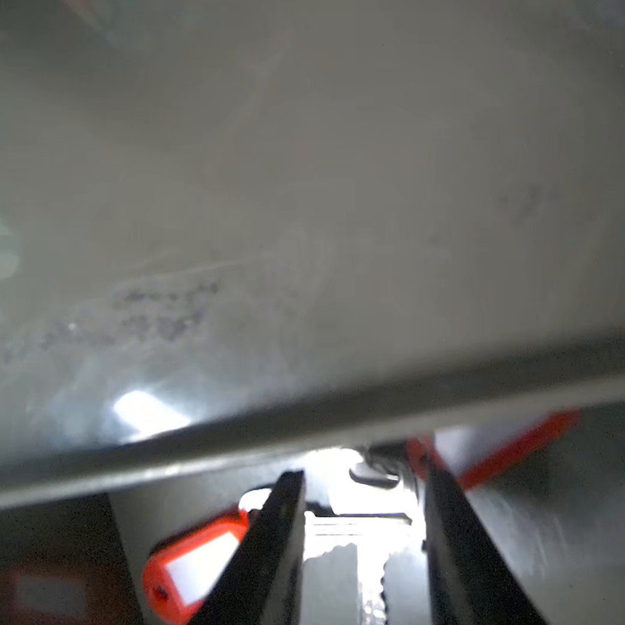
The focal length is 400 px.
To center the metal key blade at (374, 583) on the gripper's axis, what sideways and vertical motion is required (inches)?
right 0.2 inches / down 1.5 inches

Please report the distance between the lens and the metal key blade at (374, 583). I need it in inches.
4.5 inches

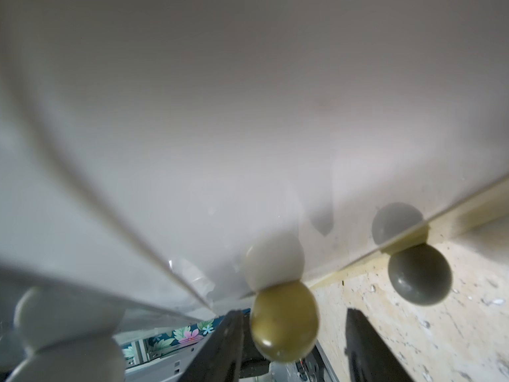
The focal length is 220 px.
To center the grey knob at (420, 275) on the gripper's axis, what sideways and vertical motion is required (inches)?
right 2.4 inches / up 0.4 inches

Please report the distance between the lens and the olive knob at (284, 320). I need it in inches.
3.3 inches

